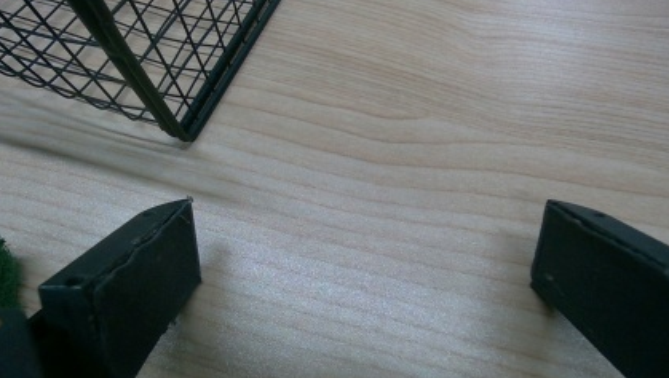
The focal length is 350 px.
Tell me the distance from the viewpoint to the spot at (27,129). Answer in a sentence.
The range from the camera to the spot at (27,129) is 0.119 meters.
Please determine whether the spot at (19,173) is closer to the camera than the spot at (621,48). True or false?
true
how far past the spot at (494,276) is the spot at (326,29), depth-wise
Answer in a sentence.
The distance from the camera to the spot at (326,29) minus the distance to the spot at (494,276) comes out to 0.045 meters.
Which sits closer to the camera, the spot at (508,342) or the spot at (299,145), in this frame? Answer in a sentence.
Between the spot at (508,342) and the spot at (299,145), the one more in the foreground is the spot at (508,342).
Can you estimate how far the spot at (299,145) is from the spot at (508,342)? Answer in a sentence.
Going straight from the spot at (508,342) to the spot at (299,145) covers 0.082 meters.
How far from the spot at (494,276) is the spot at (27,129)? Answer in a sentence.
The straight-line distance between the spot at (27,129) and the spot at (494,276) is 0.158 meters.
